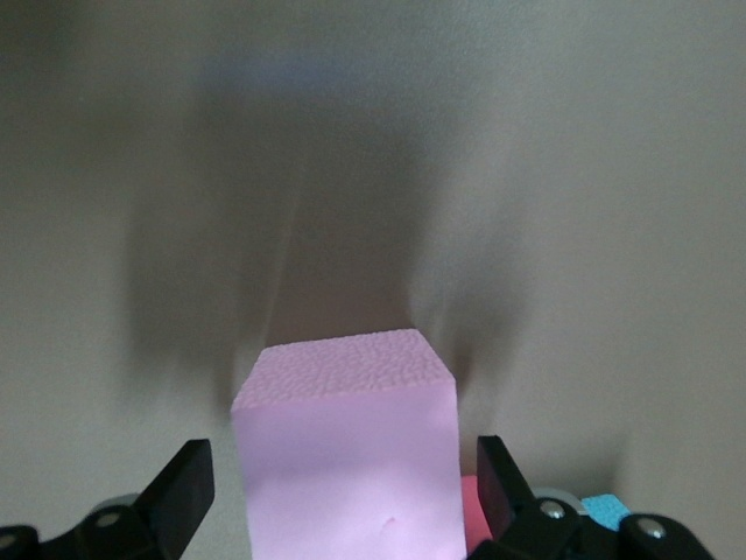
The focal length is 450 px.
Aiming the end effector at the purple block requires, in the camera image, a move up.
